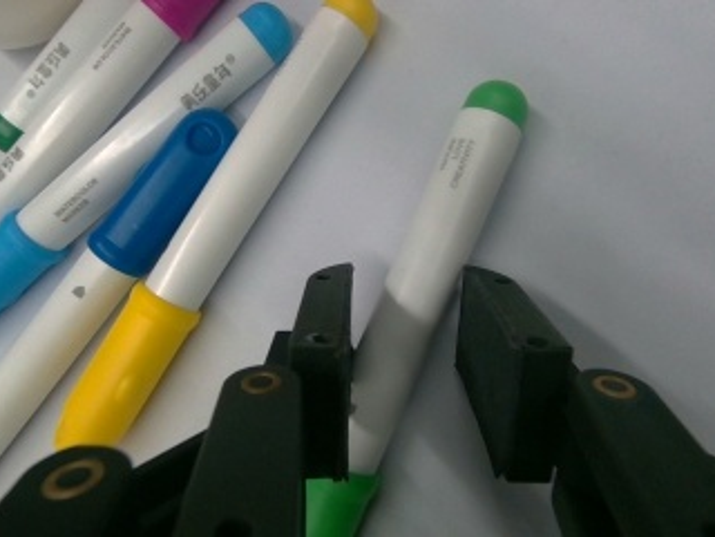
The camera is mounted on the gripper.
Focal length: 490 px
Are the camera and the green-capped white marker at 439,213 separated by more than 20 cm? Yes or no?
no
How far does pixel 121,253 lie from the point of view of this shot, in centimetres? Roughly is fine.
~12 cm
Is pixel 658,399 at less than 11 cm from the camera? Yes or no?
yes
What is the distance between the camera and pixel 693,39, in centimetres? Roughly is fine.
~11 cm
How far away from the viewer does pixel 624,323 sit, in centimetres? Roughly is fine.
~10 cm
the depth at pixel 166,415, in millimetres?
~127 mm
